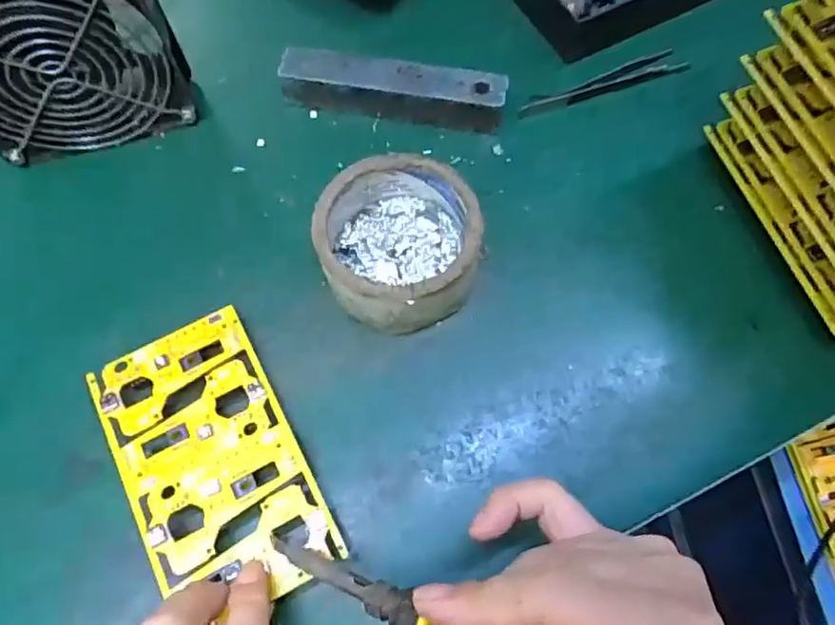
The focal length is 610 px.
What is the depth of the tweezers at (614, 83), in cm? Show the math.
Opposite edges: (518, 112), (687, 61)
True size across the view ≈ 11.3 cm
Apparent size = sqrt((687 - 518)^2 + (112 - 61)^2) = 177 px
Distance from the camera = focal length * true size / apparent size = 610 * 11.3 / 177 = 38.9 cm
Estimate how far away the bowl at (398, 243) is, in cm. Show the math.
Opposite edges: (397, 153), (397, 334)
True size across the view ≈ 9.8 cm
Apparent size = 334 - 153 = 181 px
Distance from the camera = focal length * true size / apparent size = 610 * 9.8 / 181 = 33.0 cm
